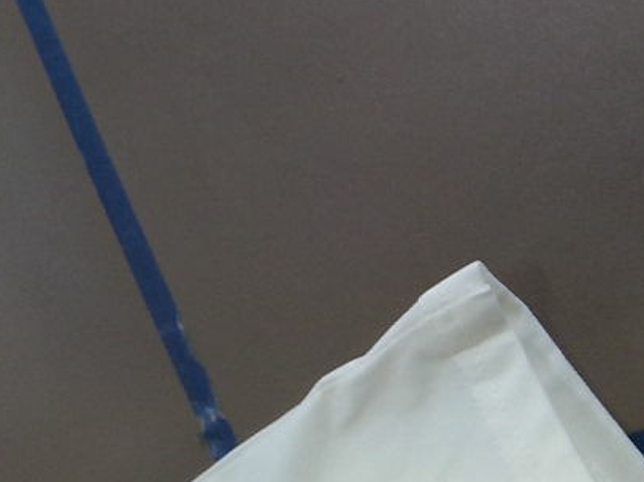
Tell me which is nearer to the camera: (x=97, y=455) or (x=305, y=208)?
(x=305, y=208)

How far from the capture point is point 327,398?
0.743 ft

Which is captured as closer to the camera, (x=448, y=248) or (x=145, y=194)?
(x=448, y=248)

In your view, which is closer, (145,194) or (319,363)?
(319,363)

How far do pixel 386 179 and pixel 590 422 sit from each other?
0.305 ft

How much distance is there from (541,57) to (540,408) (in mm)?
103

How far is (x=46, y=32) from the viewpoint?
276 millimetres

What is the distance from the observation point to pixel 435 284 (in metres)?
0.225

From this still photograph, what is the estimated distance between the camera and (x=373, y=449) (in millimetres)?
225

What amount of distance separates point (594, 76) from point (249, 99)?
0.361 feet

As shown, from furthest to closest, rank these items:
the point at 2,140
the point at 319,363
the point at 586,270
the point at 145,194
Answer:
the point at 2,140, the point at 145,194, the point at 319,363, the point at 586,270

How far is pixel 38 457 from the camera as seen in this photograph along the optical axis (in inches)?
10.59

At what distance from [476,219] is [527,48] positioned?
0.054 m

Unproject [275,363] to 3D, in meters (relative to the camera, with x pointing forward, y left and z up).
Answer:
(0.239, 0.015, -0.040)

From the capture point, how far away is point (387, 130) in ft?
0.760

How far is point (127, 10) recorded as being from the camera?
10.41 inches

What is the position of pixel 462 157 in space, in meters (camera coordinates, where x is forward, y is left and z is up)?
(0.224, -0.043, 0.026)

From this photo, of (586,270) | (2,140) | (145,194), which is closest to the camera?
(586,270)

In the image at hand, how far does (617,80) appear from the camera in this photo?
210 mm

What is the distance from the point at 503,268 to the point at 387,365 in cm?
4.5

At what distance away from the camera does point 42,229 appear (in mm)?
273

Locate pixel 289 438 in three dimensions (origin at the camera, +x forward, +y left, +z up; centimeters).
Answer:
(23.1, 1.0, -6.2)

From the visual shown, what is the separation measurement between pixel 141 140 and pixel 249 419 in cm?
10.4
